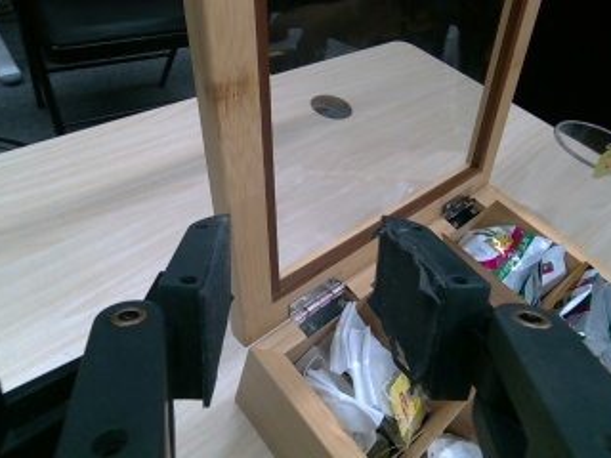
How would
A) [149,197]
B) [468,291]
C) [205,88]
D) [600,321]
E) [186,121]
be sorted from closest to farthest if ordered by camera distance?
[468,291] → [205,88] → [600,321] → [149,197] → [186,121]

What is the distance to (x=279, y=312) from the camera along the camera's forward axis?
202mm

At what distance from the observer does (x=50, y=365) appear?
236 mm

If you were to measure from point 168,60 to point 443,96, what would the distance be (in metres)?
1.388

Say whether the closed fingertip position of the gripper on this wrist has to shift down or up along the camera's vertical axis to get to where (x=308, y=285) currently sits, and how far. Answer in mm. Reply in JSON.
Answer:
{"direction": "down", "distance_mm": 21}

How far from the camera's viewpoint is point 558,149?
347 millimetres

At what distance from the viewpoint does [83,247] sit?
0.293m

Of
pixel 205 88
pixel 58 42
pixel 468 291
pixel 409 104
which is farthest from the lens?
pixel 58 42

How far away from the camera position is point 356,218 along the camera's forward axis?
0.230 meters

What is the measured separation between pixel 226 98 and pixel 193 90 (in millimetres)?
1502

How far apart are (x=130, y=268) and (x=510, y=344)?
0.903ft

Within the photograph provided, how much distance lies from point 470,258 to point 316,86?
0.521 feet

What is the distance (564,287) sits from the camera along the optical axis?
0.267 metres

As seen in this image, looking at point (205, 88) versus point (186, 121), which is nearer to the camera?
point (205, 88)

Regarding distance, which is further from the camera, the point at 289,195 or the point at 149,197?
the point at 149,197

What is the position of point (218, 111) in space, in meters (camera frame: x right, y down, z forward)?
(-0.028, -0.037, 0.129)

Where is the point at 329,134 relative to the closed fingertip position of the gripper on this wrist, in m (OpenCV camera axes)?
(0.010, -0.049, 0.069)

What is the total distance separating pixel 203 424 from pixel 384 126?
0.194 meters

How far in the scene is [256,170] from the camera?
15.2cm

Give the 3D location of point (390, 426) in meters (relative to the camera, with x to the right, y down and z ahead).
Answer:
(0.040, 0.094, 0.201)

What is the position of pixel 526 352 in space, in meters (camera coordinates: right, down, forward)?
(0.032, 0.018, 0.064)

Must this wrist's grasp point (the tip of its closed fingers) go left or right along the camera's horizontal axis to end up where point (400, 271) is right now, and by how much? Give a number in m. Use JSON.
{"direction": "right", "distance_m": 0.021}

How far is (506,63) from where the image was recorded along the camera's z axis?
0.261 m

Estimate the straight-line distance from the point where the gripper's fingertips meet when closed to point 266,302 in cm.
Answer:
8.5

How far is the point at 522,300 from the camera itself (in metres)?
0.250

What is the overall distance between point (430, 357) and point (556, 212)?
0.430m

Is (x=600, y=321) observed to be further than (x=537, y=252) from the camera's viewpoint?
No
